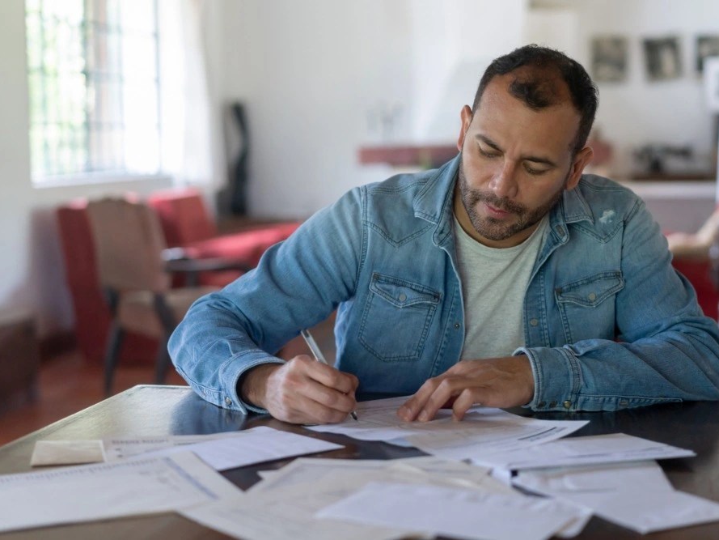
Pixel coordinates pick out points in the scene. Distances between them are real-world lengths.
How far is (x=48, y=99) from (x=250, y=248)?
1379 millimetres

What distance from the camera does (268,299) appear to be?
1627mm

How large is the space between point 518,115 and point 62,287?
4.27 metres

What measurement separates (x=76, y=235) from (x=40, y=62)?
1074 millimetres

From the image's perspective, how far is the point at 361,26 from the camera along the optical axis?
8079 millimetres

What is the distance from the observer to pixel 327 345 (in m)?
4.46

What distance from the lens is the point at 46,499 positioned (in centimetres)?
105

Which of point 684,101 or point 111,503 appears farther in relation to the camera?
point 684,101

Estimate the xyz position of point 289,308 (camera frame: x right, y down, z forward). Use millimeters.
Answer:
(-113, 62, 1641)

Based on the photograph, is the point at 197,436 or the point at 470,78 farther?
the point at 470,78

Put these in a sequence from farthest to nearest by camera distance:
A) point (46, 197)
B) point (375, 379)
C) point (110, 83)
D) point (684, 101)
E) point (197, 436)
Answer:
point (684, 101)
point (110, 83)
point (46, 197)
point (375, 379)
point (197, 436)

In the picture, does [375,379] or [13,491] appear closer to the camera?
[13,491]

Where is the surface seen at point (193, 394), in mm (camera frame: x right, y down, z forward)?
(-249, 187, 1519)

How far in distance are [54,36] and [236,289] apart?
4.45 metres

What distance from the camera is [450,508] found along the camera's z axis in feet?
3.24

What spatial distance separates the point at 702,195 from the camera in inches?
299

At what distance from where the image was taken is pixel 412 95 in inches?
319

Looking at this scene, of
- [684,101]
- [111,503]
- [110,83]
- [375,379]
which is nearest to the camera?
[111,503]

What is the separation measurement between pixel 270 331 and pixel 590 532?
793 mm

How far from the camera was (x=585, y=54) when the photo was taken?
8.08 metres

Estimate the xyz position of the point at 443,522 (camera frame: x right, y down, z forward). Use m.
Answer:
(0.08, 0.24, 0.95)

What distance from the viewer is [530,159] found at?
1603mm

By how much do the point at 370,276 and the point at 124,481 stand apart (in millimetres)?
672
